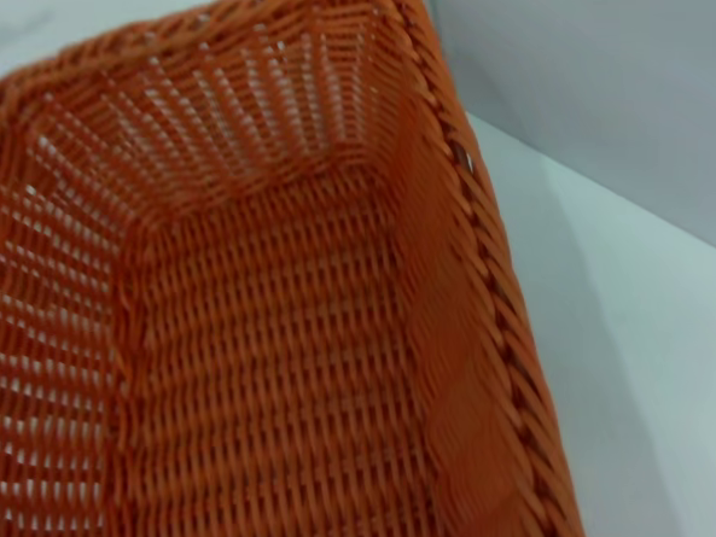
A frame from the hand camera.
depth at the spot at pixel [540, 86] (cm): 34.4
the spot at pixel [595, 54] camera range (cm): 30.2
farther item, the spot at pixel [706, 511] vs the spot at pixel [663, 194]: spot at pixel [663, 194]
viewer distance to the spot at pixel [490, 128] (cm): 39.9
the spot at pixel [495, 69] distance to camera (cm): 36.2
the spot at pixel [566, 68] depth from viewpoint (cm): 32.0
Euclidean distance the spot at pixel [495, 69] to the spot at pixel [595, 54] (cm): 6.8
